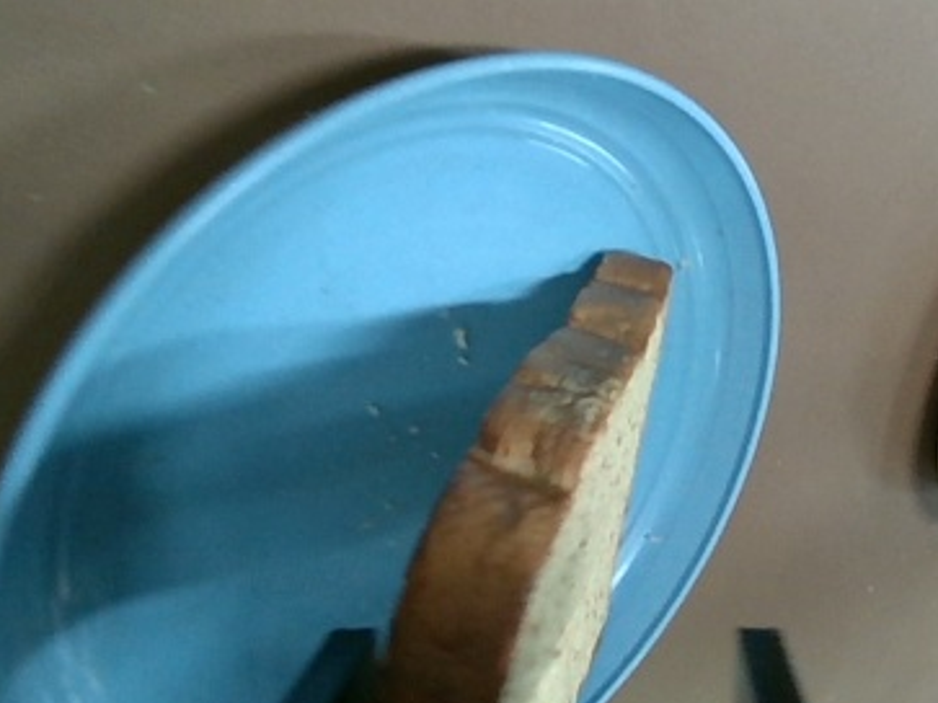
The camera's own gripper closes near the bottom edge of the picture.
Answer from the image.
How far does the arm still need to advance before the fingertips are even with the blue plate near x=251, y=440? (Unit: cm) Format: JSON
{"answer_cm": 3}

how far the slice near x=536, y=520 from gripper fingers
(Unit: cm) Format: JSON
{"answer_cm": 3}

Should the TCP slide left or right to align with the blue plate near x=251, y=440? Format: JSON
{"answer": "left"}

